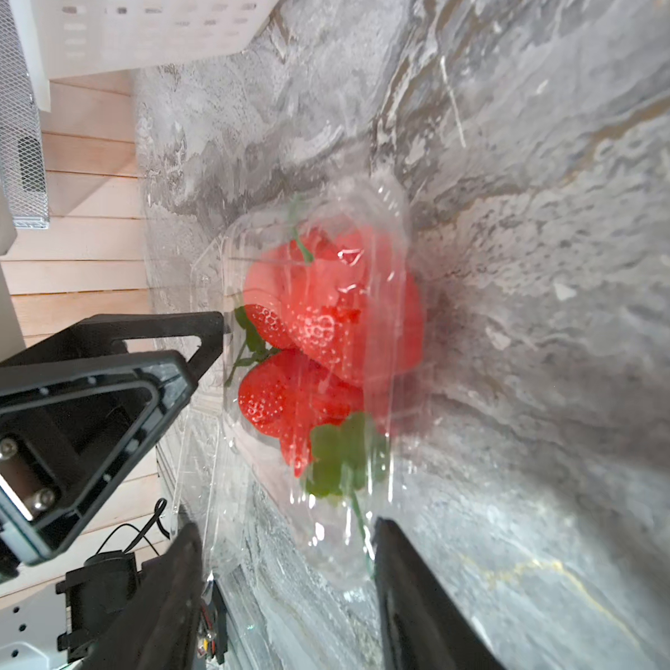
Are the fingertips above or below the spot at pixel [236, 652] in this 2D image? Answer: Above.
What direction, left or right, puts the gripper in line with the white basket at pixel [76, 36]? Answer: Left.
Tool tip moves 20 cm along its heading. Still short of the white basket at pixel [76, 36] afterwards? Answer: No.
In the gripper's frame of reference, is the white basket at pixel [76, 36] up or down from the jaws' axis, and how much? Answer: Up: 11.9 cm.
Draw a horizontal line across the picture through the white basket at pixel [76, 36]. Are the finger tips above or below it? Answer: Below.
